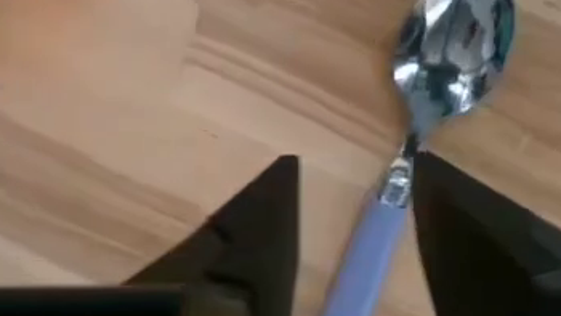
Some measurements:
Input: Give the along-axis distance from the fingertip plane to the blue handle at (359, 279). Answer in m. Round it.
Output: Approx. 0.05 meters
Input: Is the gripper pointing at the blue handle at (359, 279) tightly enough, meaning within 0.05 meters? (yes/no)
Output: No
